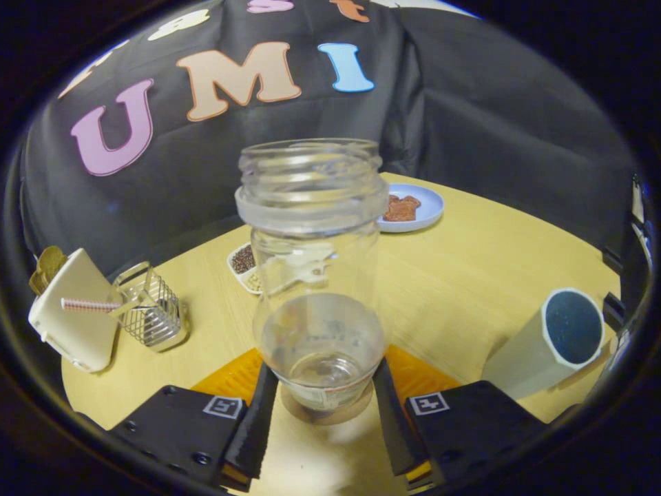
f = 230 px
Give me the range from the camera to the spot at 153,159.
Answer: 36.7 centimetres
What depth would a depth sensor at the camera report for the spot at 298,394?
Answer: 9.9 centimetres
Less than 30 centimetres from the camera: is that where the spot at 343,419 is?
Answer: Yes
